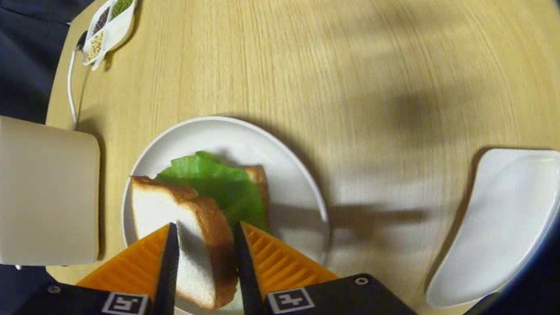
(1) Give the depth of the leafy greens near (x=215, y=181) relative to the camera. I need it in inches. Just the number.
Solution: 7.7
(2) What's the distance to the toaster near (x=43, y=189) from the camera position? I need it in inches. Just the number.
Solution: 8.1
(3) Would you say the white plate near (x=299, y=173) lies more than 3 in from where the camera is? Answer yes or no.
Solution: yes
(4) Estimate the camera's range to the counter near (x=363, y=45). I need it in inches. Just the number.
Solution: 7.3
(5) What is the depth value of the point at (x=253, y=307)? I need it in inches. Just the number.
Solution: 3.2
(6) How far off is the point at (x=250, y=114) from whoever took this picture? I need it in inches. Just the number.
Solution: 8.7
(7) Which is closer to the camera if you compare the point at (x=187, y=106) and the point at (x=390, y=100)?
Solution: point at (x=390, y=100)
